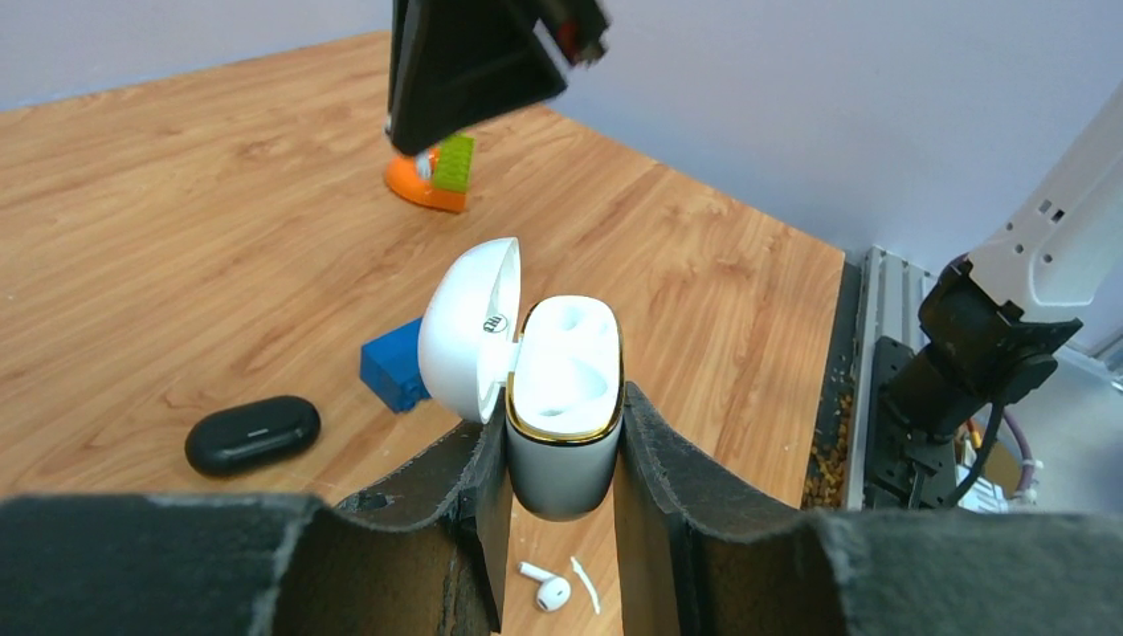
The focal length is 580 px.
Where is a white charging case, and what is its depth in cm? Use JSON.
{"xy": [564, 399], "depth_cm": 10.7}
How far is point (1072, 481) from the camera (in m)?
0.505
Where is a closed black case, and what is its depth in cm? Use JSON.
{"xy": [253, 435], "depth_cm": 30.7}
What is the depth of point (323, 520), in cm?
3.4
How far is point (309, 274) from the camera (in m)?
0.434
